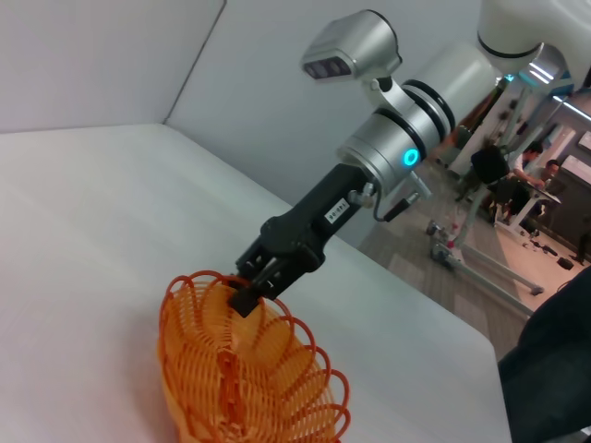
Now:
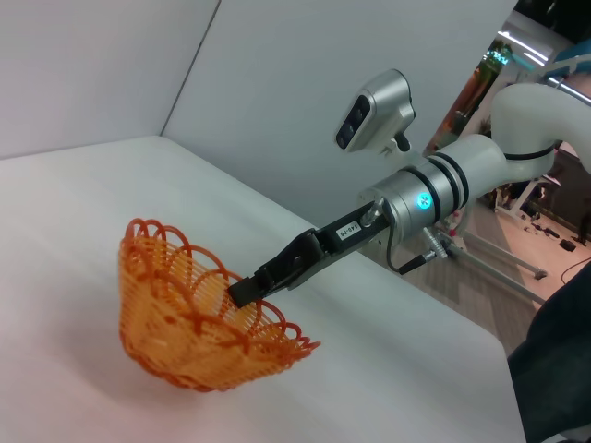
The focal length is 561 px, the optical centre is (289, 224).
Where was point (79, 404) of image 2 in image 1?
[73, 363]
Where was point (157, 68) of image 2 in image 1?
[165, 54]
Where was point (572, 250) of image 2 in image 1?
[569, 268]
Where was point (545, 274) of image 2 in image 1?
[541, 290]
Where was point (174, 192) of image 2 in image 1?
[176, 176]
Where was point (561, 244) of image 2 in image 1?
[559, 261]
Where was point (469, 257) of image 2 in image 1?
[466, 270]
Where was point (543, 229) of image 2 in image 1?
[541, 246]
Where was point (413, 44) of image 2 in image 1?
[419, 43]
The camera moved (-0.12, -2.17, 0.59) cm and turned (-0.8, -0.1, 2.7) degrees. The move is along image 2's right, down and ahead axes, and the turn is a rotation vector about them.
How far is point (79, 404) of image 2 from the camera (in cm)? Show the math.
Match in image 1: (73, 363)
Lens distortion: small
Corrected for the turn = (73, 363) rotated by (0.8, 0.1, -2.7) degrees = (81, 365)
Parallax in y = 365 - 404 = -39 px
Pixels from centre = 365 - 224 = 141 px
Depth = (focal length × move down - pixels from centre × move ahead) / parallax = (561 × (-2.17) - 141 × 0.59) / (-39) = (-1217.37 - 83.19) / (-39) = -1300.56 / (-39) = 33.3 cm
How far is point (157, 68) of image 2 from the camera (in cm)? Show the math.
Match in image 1: (165, 54)
Lens distortion: small
Corrected for the turn = (165, 54) rotated by (0.8, 0.1, -2.7) degrees = (157, 52)
Parallax in y = 52 - 68 = -16 px
Pixels from centre = 52 - 224 = -172 px
Depth = (focal length × move down - pixels from centre × move ahead) / parallax = (561 × (-2.17) - (-172) × 0.59) / (-16) = (-1217.37 - (-101.48)) / (-16) = -1115.89 / (-16) = 69.7 cm
